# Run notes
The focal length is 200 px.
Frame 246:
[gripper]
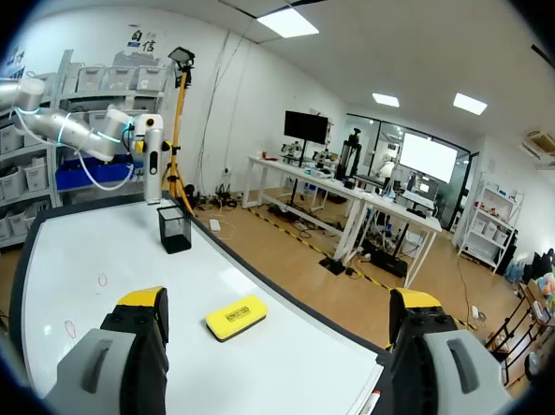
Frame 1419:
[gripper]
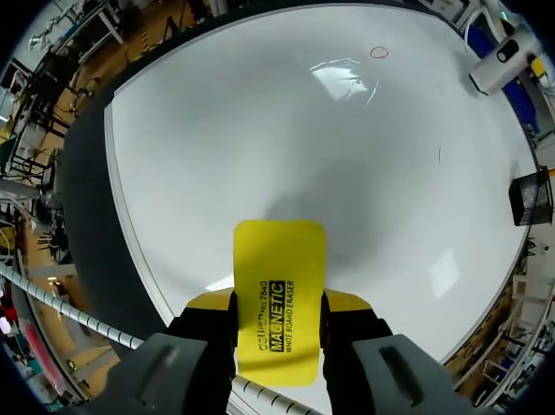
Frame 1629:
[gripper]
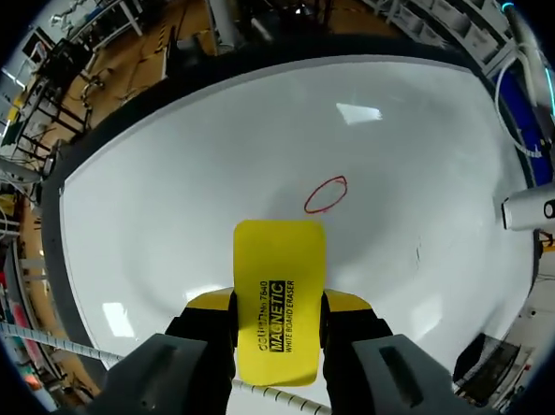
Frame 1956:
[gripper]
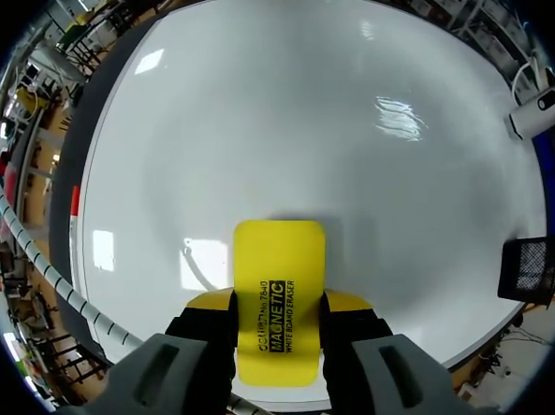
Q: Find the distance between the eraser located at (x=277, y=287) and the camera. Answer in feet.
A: 0.3
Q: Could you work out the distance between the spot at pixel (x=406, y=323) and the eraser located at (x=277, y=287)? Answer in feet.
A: 0.4
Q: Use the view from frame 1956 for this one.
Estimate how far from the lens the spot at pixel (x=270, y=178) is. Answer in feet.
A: 0.4
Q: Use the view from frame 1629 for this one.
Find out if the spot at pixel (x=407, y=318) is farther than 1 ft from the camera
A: nope
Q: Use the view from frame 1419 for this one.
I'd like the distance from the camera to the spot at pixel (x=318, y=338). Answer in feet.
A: 0.3
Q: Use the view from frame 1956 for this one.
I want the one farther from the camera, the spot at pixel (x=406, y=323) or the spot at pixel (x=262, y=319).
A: spot at pixel (x=406, y=323)
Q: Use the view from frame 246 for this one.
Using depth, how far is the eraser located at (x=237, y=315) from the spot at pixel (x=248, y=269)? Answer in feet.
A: 0.6
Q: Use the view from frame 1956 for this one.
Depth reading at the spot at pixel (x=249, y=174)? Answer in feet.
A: 0.5
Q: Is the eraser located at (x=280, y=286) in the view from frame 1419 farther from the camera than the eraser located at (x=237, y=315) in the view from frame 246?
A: nope
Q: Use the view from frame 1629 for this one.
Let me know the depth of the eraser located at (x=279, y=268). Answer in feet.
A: 0.3
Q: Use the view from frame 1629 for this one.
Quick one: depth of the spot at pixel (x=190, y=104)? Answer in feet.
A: 0.6
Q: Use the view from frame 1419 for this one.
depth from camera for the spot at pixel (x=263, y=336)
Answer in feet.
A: 0.3
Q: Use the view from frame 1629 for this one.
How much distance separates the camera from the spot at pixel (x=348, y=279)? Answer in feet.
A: 0.5
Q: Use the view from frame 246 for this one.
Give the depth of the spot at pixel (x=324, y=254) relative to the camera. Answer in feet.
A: 6.7
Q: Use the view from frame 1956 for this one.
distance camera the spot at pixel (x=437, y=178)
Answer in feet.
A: 0.4
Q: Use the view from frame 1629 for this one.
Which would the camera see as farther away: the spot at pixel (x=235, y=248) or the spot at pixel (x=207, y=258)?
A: spot at pixel (x=207, y=258)
